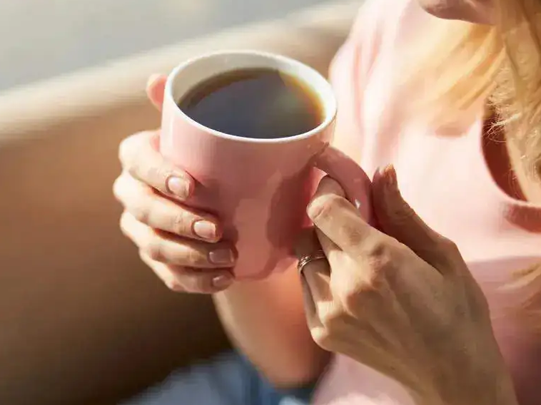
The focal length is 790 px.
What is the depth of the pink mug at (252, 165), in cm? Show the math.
Edge pixels: (181, 64), (289, 264)
True span ≈ 14.7 cm
Span in the image = √((289 − 181)² + (264 − 64)²) = 227 px
Distance = focal length × true span / span in the image = 790 × 14.7 / 227 = 51.2 cm
